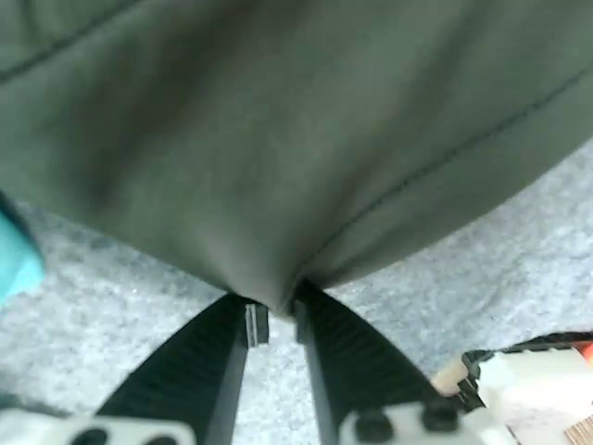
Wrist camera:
Input: Find the distance between the spot at pixel [188, 352] and the camera. In centimetres, please. Digits only.
Output: 9.7
Input: Verify: the spot at pixel [342, 362] has smaller depth from the camera than the spot at pixel [150, 340]. Reply YES or NO.
Output: YES
Input: how far the spot at pixel [188, 352] from the spot at pixel [342, 362]
In centimetres, please. Digits only.
Output: 3.5
Input: How far from the camera would you say the spot at pixel [161, 329] is (centimetres)? Digits only.
Output: 11.8
Input: How far from the camera would you say the spot at pixel [115, 291] is (centimetres)? Digits only.
Output: 10.5
Input: What's the depth of the spot at pixel [95, 248] in this frame (centimetres)? Digits only.
Output: 9.6
Input: Please report the distance between the lens and the spot at pixel [63, 277]. In centimetres, please. Digits only.
Output: 9.9
Input: Estimate the distance that separates the spot at pixel [63, 277] and the spot at pixel [95, 248]. In centimetres, please. Digits only.
Output: 1.2
